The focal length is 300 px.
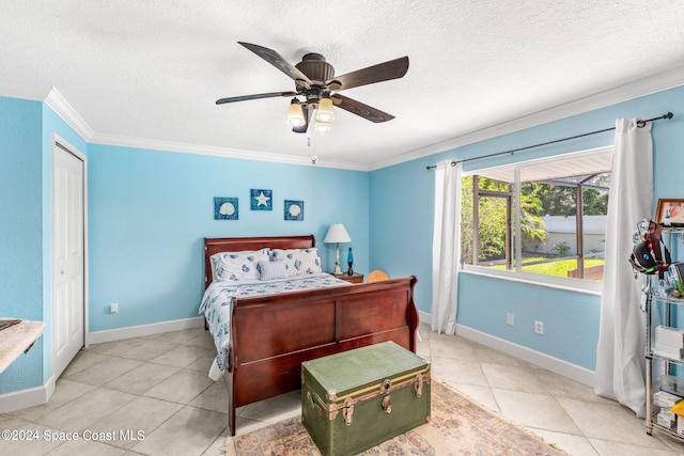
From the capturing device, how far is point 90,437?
1941mm

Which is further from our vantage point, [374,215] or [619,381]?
[374,215]

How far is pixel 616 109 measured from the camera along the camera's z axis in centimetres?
238

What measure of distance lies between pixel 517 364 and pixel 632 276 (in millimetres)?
1275

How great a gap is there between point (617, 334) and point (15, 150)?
15.6ft

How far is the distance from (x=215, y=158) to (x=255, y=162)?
1.79 ft

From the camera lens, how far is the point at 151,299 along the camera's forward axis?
12.2 feet

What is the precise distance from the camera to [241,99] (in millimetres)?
1789

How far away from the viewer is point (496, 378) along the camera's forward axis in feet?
8.71

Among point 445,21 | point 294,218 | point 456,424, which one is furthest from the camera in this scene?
point 294,218

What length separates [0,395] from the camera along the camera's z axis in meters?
2.18

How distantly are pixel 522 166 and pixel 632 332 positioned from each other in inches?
67.4

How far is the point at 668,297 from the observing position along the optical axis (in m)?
1.91

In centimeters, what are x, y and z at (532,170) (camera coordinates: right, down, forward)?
(197, -60, 307)

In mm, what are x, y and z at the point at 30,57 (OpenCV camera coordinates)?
(-1965, -1079, 1878)

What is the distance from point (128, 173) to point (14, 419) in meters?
2.52

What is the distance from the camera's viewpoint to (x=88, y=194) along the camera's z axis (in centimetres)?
340

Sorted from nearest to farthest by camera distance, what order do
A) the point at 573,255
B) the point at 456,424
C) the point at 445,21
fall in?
the point at 445,21 → the point at 456,424 → the point at 573,255

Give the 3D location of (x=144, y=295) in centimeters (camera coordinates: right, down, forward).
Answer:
(-244, 83, 369)

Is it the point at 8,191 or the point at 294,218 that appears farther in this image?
the point at 294,218

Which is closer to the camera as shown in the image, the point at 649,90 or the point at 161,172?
the point at 649,90

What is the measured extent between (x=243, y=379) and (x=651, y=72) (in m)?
3.54

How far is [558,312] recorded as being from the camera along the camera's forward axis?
2.75m
